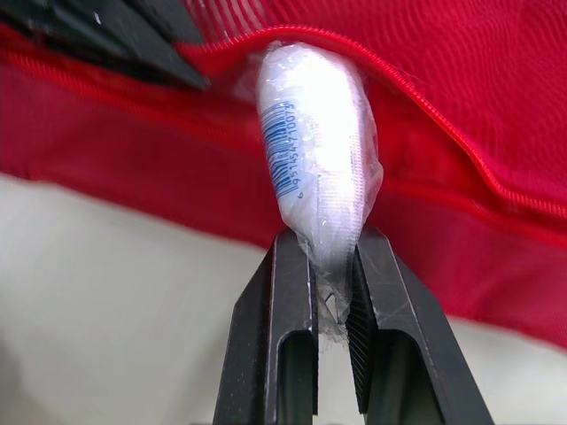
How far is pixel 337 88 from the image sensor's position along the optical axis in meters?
0.08

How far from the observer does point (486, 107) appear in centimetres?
10.3

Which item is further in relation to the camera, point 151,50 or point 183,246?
point 183,246

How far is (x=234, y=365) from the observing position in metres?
0.06

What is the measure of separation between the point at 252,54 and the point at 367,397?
8.3 cm

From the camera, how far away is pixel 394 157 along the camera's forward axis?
9.6cm

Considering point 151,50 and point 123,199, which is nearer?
point 151,50

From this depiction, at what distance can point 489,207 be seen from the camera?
0.317ft

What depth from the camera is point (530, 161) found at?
0.333 feet

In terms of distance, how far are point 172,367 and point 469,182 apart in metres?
0.10

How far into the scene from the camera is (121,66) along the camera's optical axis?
3.57 inches

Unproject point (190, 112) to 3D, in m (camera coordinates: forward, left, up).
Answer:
(0.098, 0.027, 0.029)

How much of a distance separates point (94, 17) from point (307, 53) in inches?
2.01

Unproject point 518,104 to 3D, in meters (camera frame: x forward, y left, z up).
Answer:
(0.105, -0.072, 0.033)

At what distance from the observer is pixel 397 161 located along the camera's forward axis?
0.10 meters

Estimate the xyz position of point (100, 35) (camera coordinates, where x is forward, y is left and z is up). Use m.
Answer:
(0.082, 0.045, 0.043)

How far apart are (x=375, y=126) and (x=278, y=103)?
2.7 cm

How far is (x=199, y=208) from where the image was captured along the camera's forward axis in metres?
0.11

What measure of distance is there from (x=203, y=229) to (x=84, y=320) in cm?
4.3
